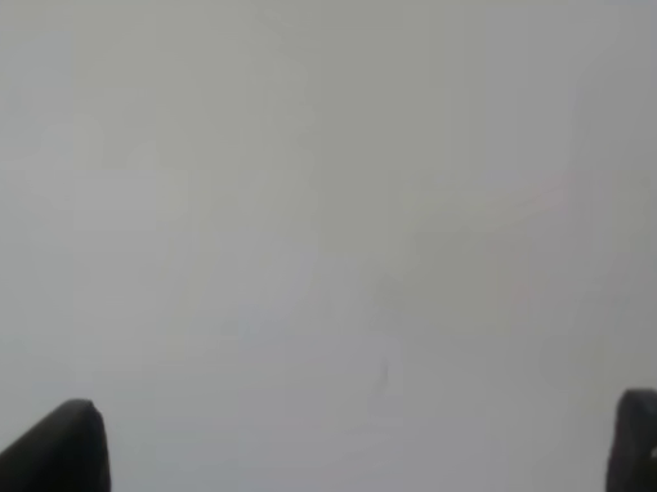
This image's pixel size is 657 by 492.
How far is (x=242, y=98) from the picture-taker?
36.7cm

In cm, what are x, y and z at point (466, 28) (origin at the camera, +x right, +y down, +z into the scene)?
(6.3, -9.8, 35.4)

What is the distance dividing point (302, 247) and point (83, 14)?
15.3cm

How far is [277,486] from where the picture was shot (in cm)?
37.0

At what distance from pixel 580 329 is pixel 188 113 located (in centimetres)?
20.5

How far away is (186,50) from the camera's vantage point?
0.369m

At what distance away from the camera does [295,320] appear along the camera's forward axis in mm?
367

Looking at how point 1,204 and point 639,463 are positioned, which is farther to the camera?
point 1,204

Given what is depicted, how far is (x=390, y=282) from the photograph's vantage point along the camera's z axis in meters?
0.362

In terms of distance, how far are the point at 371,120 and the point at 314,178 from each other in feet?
0.123

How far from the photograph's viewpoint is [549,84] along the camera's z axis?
35.1 centimetres

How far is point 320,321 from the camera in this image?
0.366m

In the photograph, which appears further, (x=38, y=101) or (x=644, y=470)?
(x=38, y=101)

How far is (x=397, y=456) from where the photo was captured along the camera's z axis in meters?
0.364

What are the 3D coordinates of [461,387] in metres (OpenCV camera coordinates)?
(0.061, 0.064, 0.360)

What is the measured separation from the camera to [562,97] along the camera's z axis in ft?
1.152

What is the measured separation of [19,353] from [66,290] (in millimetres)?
39

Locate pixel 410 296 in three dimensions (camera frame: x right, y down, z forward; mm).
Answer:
(38, 23, 361)

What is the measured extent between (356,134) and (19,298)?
0.181m

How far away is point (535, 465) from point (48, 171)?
26.5 centimetres

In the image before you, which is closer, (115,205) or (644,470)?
(644,470)
